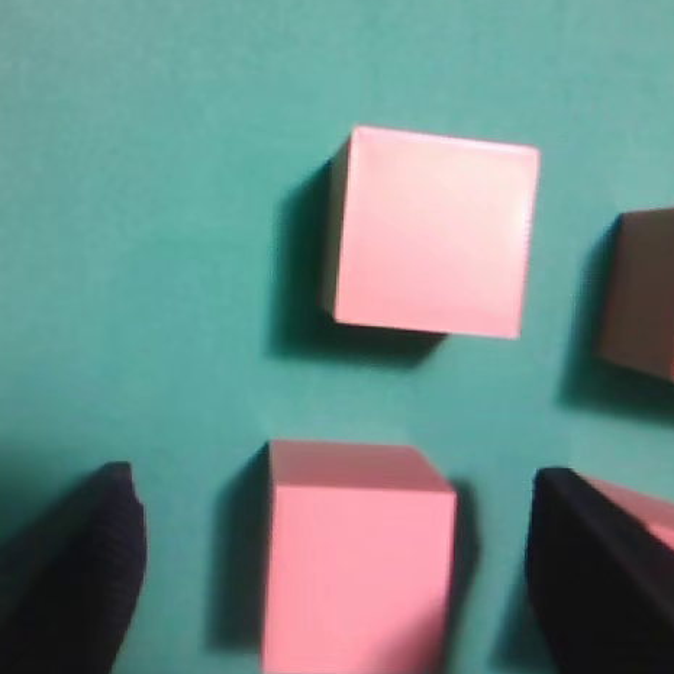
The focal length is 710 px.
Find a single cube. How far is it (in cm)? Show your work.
Location: (360, 554)
Edges: (267, 556), (454, 564)
Span in pixels = sqrt((454 - 267)**2 + (564 - 556)**2) = 187 px
Real span ~ 3.0 cm
Depth = focal length * real span / span in pixels = 710 * 3.0 / 187 = 11.4 cm
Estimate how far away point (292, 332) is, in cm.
14.0
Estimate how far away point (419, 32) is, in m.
0.14
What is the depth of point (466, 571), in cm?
14.8
